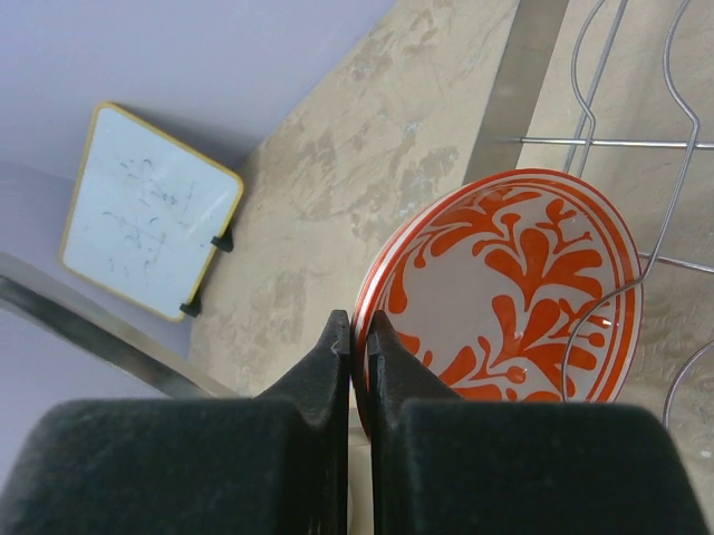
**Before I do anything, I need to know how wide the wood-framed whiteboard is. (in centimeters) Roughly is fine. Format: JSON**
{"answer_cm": 21}

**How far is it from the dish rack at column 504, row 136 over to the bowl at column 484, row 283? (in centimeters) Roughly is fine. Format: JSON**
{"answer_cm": 7}

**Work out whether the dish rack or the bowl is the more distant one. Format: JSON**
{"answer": "dish rack"}

